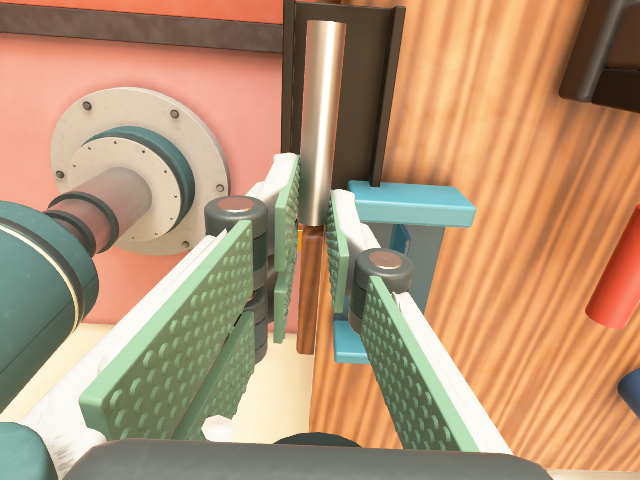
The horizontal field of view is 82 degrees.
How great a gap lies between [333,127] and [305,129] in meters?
0.013

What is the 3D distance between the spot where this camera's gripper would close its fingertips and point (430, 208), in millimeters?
207

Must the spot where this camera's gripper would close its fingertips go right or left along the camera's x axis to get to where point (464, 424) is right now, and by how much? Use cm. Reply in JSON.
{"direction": "right", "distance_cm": 3.2}

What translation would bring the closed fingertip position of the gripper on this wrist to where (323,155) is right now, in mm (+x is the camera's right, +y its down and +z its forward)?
(5, -34, -8)

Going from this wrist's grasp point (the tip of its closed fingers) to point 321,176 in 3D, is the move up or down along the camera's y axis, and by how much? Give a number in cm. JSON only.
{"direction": "up", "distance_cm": 2.5}

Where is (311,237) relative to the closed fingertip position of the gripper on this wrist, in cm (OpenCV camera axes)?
(-1.0, 0.1, 42.2)

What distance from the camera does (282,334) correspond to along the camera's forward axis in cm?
14.7

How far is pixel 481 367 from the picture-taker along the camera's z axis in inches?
21.58

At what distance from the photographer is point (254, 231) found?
4.46 inches

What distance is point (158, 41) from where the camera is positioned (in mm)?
1021

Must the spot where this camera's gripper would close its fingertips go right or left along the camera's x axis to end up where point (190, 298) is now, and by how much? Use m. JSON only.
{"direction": "left", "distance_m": 0.023}

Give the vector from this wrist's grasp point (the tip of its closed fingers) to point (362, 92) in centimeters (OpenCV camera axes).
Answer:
(4.5, -14.0, 18.7)

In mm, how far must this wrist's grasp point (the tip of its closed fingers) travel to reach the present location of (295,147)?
232

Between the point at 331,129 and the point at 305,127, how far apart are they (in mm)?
12

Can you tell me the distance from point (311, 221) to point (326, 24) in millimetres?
85

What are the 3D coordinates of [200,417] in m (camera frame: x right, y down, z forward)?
(-0.029, 0.044, 0.091)

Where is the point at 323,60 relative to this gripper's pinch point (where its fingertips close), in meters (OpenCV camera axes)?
(0.005, -0.068, -0.026)

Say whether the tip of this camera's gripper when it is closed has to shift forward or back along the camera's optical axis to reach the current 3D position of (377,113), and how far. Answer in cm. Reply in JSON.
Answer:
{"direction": "forward", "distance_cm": 19.1}

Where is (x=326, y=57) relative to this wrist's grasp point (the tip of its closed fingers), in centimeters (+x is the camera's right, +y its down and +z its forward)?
(0.6, -6.9, -2.6)

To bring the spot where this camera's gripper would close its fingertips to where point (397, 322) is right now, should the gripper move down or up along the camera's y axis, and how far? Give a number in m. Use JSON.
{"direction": "down", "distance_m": 0.027}
